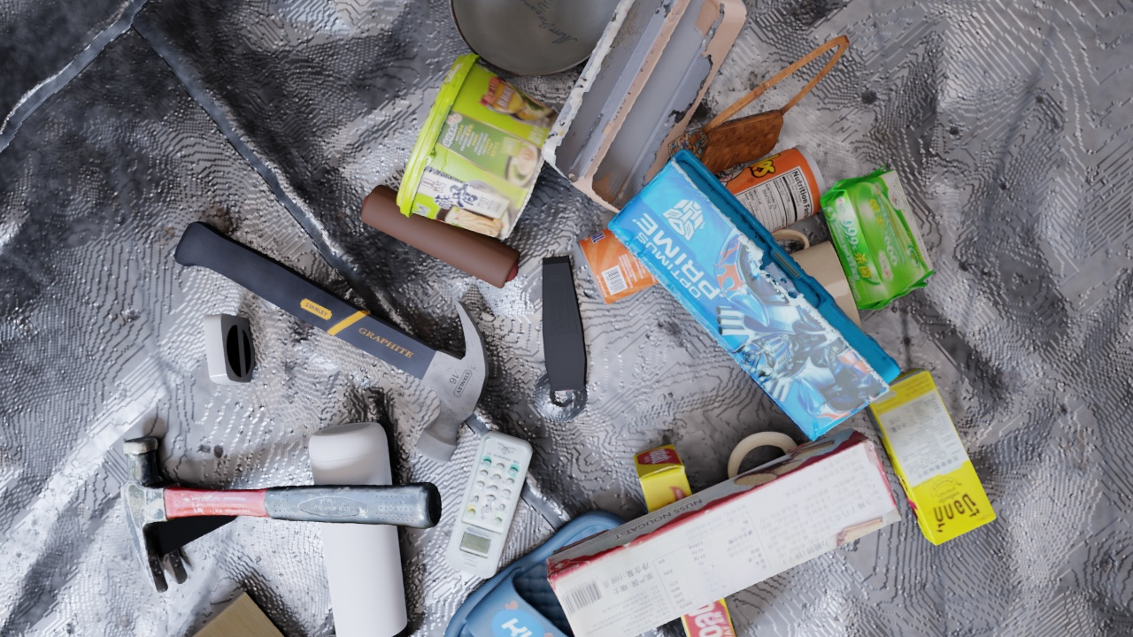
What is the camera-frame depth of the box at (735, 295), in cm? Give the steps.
Opposite edges: (645, 185), (862, 409)
Physical size parallel to the image plane ≈ 24.6 cm
Size in the image = √((862 − 645)² + (409 − 185)²) = 312 px
Focal length ≈ 810 px
Depth = focal length × physical size ÷ size in the image = 810 × 24.6 ÷ 312 = 63.9 cm
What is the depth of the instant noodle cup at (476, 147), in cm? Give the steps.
Opposite edges: (474, 54), (407, 215)
Physical size parallel to the image plane ≈ 14.7 cm
Size in the image = √((474 − 407)² + (215 − 54)²) = 174 px
Depth = focal length × physical size ÷ size in the image = 810 × 14.7 ÷ 174 = 68.4 cm
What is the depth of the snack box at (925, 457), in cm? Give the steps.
Opposite edges: (895, 380), (964, 533)
Physical size parallel to the image plane ≈ 15.2 cm
Size in the image = √((964 − 895)² + (533 − 380)²) = 168 px
Depth = focal length × physical size ÷ size in the image = 810 × 15.2 ÷ 168 = 73.3 cm
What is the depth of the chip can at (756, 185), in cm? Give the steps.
Opposite edges: (590, 271), (820, 170)
Physical size parallel to the image plane ≈ 22.1 cm
Size in the image = √((820 − 590)² + (271 − 170)²) = 251 px
Depth = focal length × physical size ÷ size in the image = 810 × 22.1 ÷ 251 = 71.3 cm
